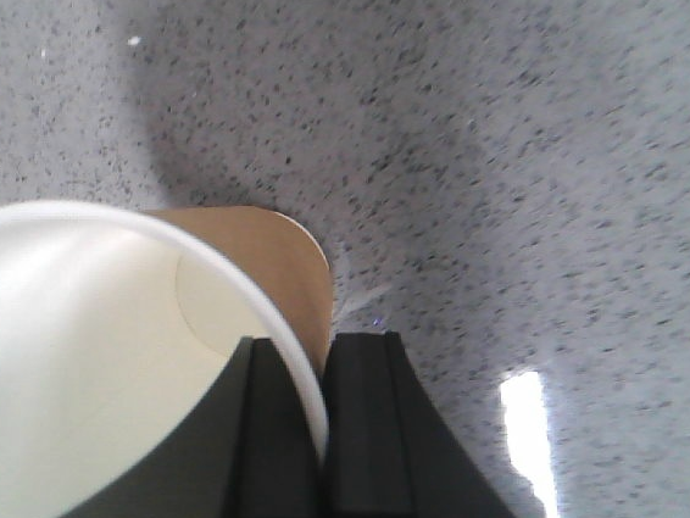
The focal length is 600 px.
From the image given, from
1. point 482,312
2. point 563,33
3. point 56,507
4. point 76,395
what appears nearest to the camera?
point 56,507

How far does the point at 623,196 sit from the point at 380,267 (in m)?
0.09

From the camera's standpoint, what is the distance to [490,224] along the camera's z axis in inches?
8.68

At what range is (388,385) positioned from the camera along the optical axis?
10.3cm

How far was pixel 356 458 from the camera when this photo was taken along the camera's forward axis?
8.7 cm

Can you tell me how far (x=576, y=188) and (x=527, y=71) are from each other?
0.145 ft

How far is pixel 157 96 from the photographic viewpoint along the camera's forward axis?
0.24 m

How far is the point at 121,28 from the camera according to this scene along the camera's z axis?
0.23 metres

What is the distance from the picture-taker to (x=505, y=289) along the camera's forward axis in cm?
22.4

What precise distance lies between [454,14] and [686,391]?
0.509 ft

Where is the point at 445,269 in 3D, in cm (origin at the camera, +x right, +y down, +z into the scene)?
(3.7, 0.4, 22.6)

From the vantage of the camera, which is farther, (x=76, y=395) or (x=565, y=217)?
(x=565, y=217)

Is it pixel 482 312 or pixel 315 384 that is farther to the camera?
pixel 482 312

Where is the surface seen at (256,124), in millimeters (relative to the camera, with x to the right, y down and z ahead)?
(-34, -52, 230)

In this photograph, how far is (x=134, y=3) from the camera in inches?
9.08

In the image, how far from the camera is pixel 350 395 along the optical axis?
0.10 metres

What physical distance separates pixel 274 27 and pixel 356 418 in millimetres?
172

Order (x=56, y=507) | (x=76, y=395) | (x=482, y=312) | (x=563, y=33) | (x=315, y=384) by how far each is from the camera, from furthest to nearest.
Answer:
(x=482, y=312), (x=563, y=33), (x=76, y=395), (x=56, y=507), (x=315, y=384)

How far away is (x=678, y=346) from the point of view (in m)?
0.22

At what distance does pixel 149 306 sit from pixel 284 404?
0.359 ft

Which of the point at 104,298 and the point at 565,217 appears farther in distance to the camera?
the point at 565,217

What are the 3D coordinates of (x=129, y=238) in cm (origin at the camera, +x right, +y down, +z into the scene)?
(-5.7, -0.5, 15.7)

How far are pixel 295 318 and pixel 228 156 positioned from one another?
148mm
